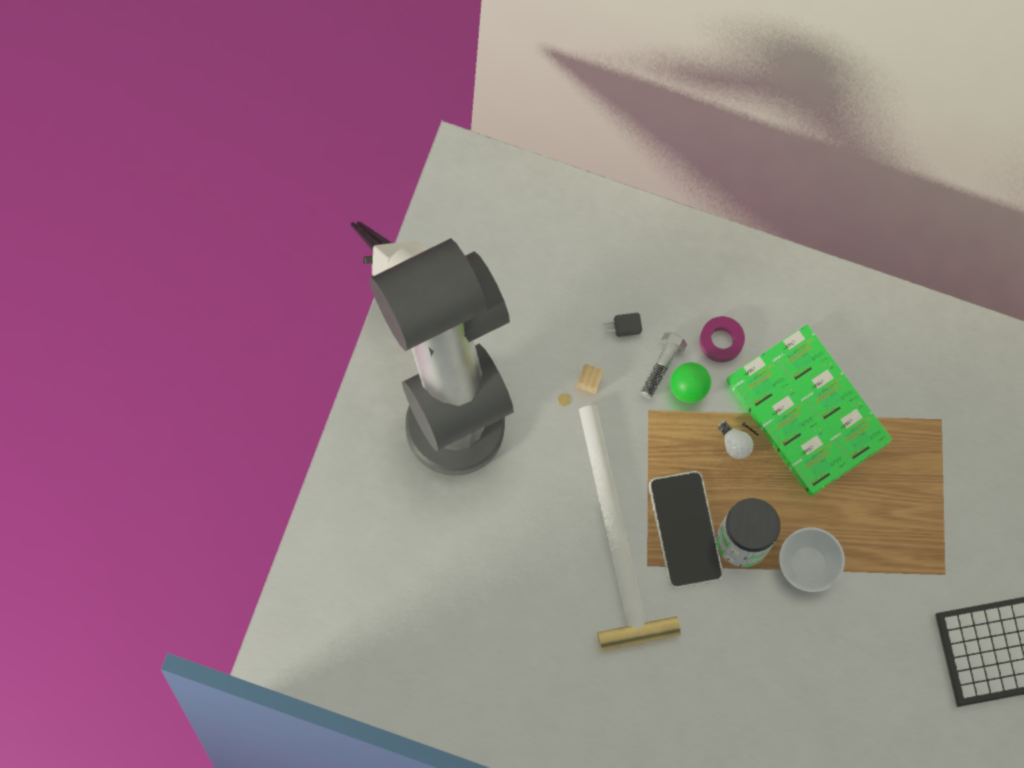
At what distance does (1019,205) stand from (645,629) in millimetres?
876

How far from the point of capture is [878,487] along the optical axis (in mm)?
3647

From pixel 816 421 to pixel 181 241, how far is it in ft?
4.14

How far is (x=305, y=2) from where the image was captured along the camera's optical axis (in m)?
4.52

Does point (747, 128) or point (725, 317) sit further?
point (747, 128)

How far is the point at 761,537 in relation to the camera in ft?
11.51

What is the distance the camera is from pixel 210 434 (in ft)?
14.14

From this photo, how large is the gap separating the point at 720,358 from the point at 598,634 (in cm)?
42.6

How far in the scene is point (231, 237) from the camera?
4.40 m

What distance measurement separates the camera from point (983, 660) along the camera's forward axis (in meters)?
3.58

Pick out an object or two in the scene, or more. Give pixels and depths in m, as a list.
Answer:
- bowl (812,559): 3.612 m
- bulb (736,441): 3.617 m

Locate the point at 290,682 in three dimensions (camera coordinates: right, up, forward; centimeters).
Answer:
(-29.7, -40.1, 354.2)

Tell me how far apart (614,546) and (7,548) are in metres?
1.16

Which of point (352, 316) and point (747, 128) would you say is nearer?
point (747, 128)

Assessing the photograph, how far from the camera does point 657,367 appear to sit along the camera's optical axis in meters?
3.65

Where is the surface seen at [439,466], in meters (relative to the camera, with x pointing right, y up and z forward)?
(-0.099, -0.112, 3.594)

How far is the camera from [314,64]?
14.721 ft

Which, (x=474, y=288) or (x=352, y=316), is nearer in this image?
(x=474, y=288)
